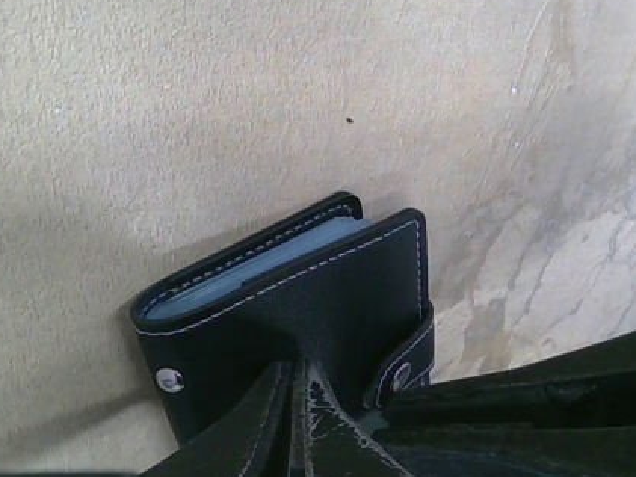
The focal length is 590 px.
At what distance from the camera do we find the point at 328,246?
0.148 metres

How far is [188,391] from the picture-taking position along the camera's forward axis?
133 millimetres

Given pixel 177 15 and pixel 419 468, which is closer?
pixel 177 15

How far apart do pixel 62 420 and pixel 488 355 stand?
16.7cm

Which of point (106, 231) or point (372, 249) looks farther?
point (372, 249)

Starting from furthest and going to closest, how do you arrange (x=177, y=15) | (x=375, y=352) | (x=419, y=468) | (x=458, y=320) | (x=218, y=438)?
(x=458, y=320)
(x=375, y=352)
(x=419, y=468)
(x=177, y=15)
(x=218, y=438)

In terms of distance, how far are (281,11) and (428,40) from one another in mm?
49

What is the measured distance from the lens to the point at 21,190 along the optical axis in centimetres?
11.4

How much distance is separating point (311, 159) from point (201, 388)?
64 millimetres

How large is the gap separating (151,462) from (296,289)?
0.061m

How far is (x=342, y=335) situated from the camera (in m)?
0.157

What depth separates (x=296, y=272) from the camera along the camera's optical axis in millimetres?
142

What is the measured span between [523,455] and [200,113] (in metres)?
0.103

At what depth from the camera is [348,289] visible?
0.153 metres

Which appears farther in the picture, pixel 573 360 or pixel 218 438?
pixel 573 360

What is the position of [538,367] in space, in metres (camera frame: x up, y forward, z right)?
(-0.032, 0.144, 0.055)

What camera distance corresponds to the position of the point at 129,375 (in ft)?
0.460

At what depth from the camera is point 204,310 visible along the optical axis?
13.0cm

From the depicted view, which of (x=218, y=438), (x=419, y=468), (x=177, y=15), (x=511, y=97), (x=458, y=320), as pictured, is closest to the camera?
(x=218, y=438)

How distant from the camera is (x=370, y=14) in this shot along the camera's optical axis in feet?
0.496

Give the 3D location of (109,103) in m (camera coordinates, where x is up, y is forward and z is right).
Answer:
(0.027, 0.119, -0.042)

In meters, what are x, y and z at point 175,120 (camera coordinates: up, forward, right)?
(0.025, 0.129, -0.031)

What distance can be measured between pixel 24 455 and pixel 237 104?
0.305 feet
